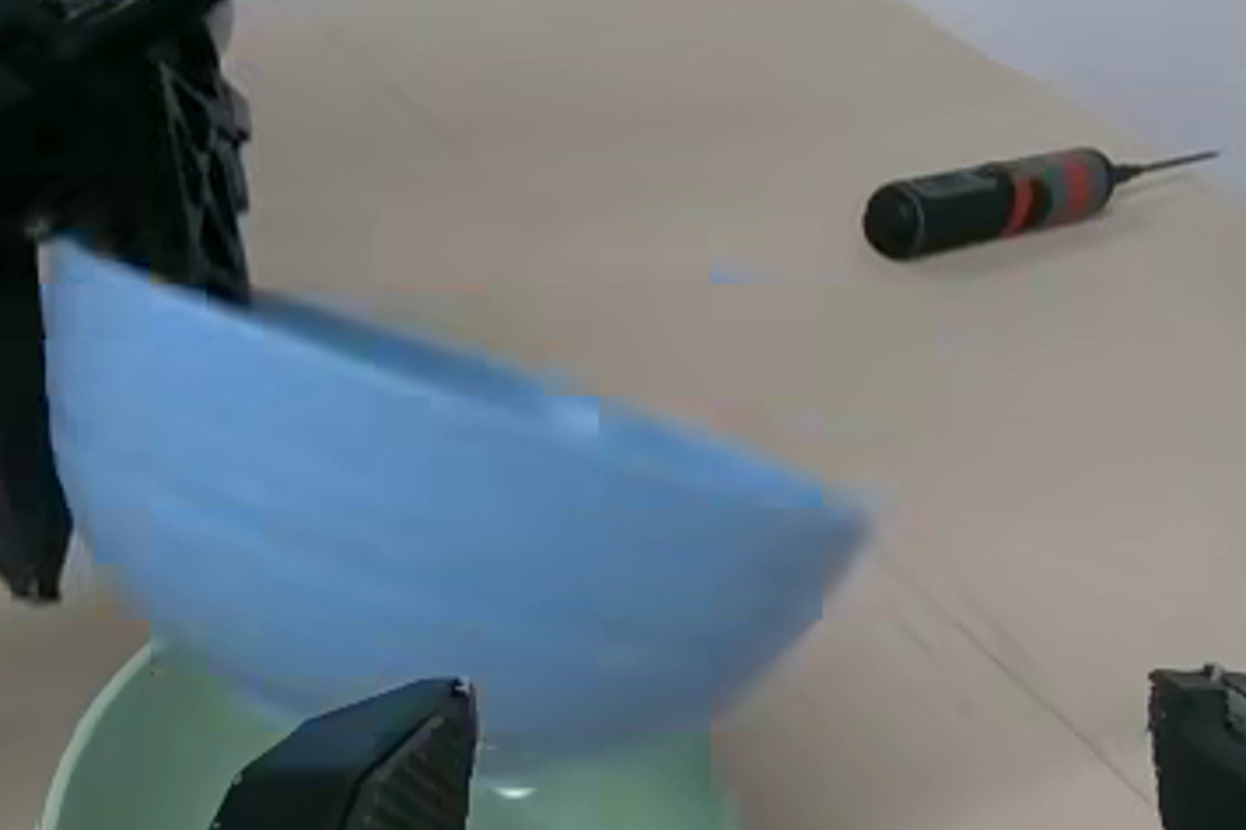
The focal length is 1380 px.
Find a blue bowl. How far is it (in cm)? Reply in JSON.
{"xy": [341, 509], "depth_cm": 16.6}
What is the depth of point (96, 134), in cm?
22.7
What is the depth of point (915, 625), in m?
0.438
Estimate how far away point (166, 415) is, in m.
0.168
